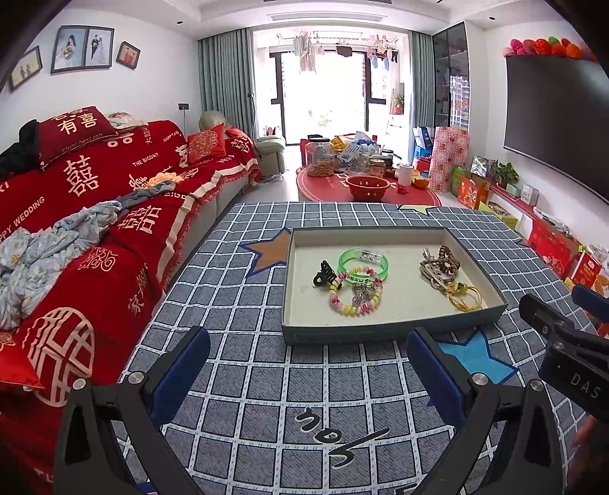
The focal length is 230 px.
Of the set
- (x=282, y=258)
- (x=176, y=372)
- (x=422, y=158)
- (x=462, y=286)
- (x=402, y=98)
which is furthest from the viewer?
(x=402, y=98)

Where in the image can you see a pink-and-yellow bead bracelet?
[355, 293]

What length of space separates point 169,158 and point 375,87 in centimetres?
401.6

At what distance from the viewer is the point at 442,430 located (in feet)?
0.480

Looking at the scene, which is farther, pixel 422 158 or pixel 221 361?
pixel 422 158

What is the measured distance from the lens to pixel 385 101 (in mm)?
3669

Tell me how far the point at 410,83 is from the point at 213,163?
3010 millimetres

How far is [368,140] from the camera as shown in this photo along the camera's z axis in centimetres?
136.9

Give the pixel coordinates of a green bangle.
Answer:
[364,257]

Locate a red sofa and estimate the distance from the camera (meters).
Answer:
(112, 246), 0.672 meters

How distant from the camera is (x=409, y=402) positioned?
17.9 centimetres

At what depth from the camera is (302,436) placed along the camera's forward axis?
16.2cm

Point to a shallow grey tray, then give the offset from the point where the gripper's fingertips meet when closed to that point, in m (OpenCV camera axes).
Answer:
(395, 332), offset (0.094, 0.041, 0.099)

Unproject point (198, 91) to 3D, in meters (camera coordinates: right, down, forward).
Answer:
(-1.571, -2.433, 2.464)

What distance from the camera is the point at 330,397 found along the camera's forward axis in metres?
0.194

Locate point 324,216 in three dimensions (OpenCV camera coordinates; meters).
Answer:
(0.039, -0.097, 0.515)

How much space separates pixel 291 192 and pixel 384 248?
2058 mm

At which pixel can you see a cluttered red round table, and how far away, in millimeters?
[327, 189], 1040 millimeters

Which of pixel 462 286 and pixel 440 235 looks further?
pixel 440 235

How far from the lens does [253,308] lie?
0.294 meters

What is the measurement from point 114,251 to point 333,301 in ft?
2.760

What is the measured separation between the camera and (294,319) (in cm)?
27.6
